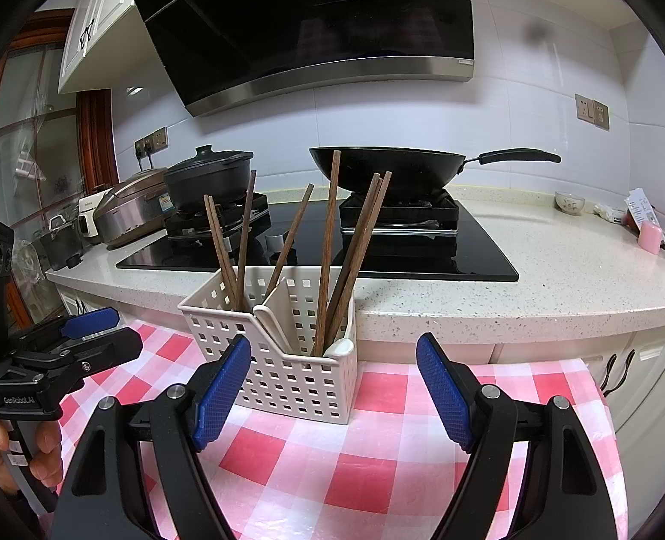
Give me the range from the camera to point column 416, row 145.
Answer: Close to 69.6 cm.
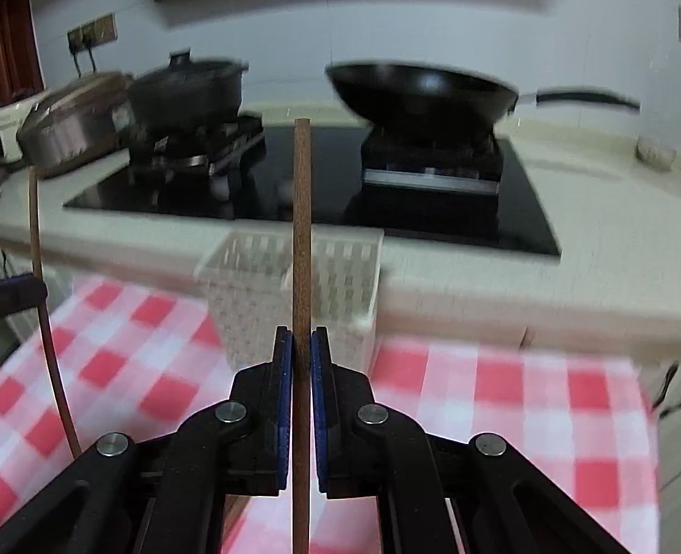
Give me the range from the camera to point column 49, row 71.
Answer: Close to 94.6 cm.
